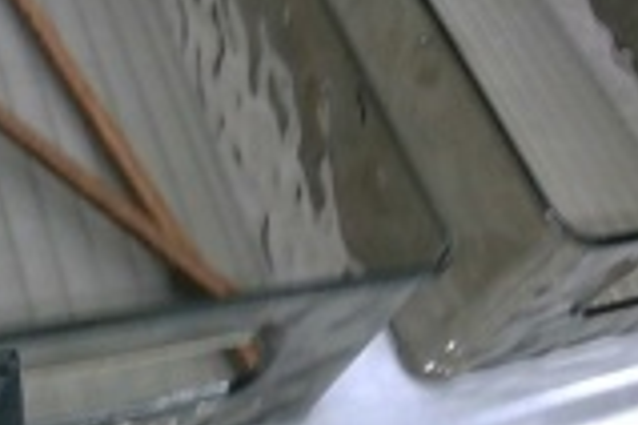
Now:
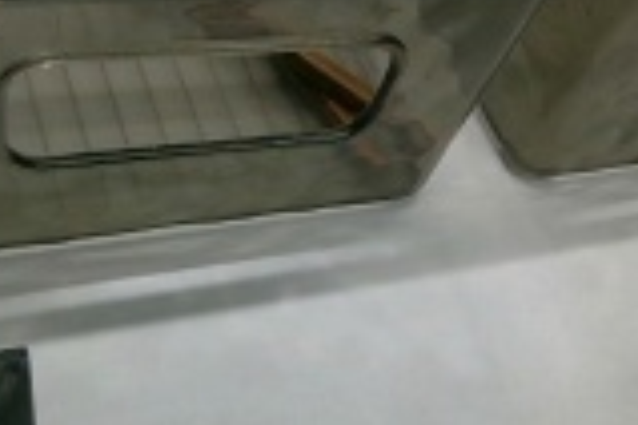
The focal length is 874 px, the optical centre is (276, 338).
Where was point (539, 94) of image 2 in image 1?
[435, 310]
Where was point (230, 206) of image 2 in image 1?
out of view
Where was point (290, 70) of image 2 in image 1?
[184, 275]
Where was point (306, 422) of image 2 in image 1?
out of view
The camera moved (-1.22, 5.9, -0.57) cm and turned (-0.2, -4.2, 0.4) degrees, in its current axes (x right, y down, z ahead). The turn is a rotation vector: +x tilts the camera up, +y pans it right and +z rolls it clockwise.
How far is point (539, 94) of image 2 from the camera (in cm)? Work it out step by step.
In image 1: (435, 310)
Lens distortion: small
Corrected for the turn = (435, 310) rotated by (0.2, 4.2, -0.4) degrees = (502, 305)
Parallax in y = 305 - 94 = 211 px
Pixels from centre = 305 - 338 = -33 px
Depth = (focal length * move down - pixels from centre * move ahead) / parallax = (874 * 5.9 - (-33) * (-0.57)) / 211 = (5156.6 - 18.81) / 211 = 5137.79 / 211 = 24.3 cm
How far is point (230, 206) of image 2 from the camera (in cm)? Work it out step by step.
In image 1: out of view, so can't triangulate
Depth by eye: about 21.5 cm
